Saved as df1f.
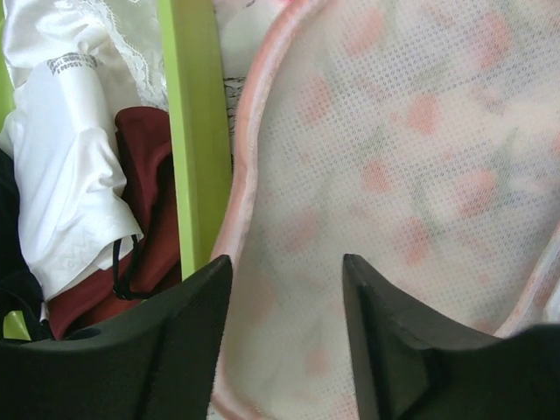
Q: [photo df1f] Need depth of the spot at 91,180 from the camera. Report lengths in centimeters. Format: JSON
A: {"result_cm": 22.2}
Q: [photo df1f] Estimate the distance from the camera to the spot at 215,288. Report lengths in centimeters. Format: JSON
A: {"result_cm": 11.9}
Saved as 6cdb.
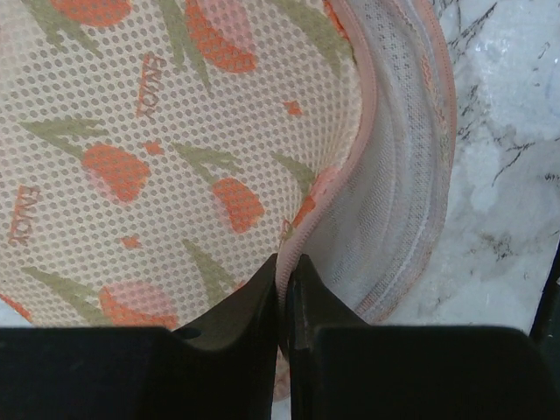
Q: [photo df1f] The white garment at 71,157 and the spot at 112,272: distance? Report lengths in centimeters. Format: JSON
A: {"result_cm": 7.1}
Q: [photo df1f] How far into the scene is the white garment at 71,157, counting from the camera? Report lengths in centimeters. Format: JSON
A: {"result_cm": 22.5}
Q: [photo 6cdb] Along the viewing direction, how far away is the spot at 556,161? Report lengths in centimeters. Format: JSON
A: {"result_cm": 13.5}
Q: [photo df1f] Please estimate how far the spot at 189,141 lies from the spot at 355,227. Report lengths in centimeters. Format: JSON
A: {"result_cm": 11.3}
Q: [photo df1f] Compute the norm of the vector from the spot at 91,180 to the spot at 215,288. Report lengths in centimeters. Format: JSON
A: {"result_cm": 14.1}
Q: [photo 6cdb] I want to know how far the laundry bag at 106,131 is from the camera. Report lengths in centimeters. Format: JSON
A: {"result_cm": 13.6}
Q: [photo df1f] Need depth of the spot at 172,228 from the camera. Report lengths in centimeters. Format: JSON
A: {"result_cm": 24.2}
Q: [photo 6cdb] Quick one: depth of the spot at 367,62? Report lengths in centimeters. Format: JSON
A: {"result_cm": 12.1}
